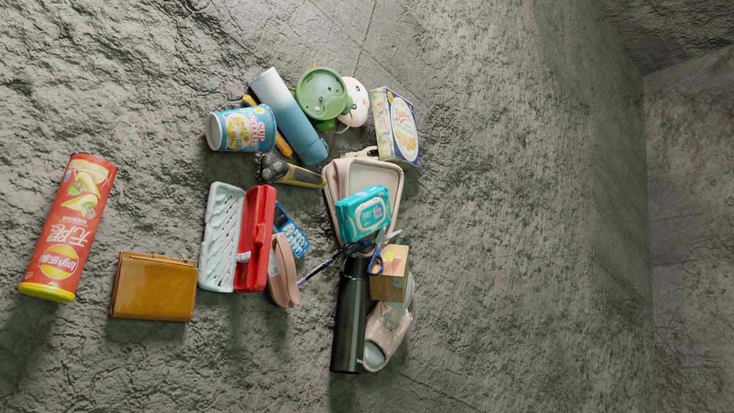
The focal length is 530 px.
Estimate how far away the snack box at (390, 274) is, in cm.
118.1
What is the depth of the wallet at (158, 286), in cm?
86.0
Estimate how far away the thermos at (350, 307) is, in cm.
111.1
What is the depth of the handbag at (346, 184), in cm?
121.1
